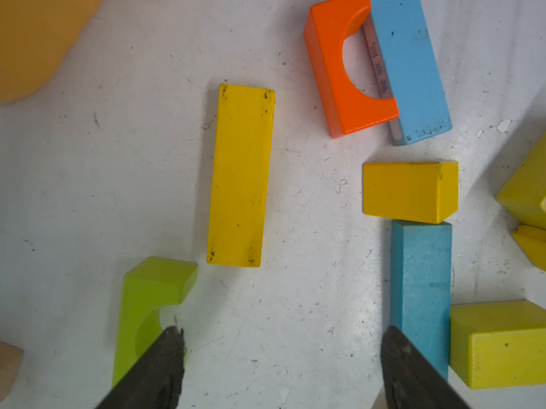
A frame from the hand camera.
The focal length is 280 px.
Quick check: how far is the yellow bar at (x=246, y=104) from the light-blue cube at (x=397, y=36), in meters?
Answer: roughly 0.085 meters
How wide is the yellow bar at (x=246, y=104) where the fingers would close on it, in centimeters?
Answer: My estimate is 2.9 centimeters.
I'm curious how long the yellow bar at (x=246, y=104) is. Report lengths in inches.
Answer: Approximately 3.5 inches.
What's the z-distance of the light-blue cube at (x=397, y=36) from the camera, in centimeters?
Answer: About 14.8 centimeters.
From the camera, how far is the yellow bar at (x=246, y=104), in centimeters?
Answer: That's 14.7 centimeters.
